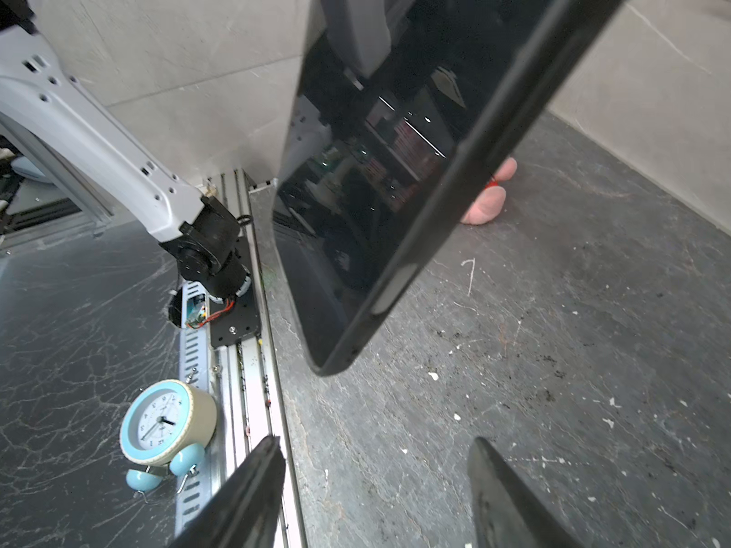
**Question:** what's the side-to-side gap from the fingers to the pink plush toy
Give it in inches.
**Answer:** right: 6.5

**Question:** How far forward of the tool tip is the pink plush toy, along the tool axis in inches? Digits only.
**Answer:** 16.2

